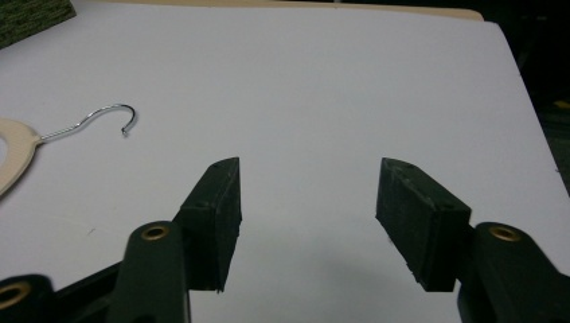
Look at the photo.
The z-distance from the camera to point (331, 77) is 28.9 centimetres.
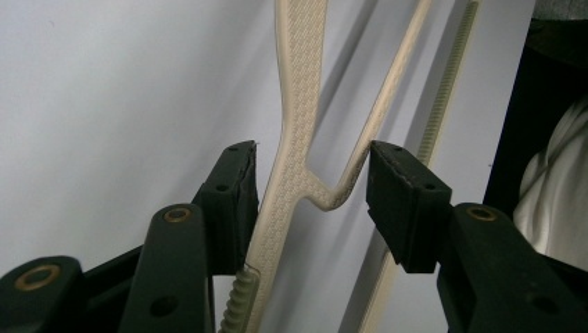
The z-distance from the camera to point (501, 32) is 18.8 centimetres.
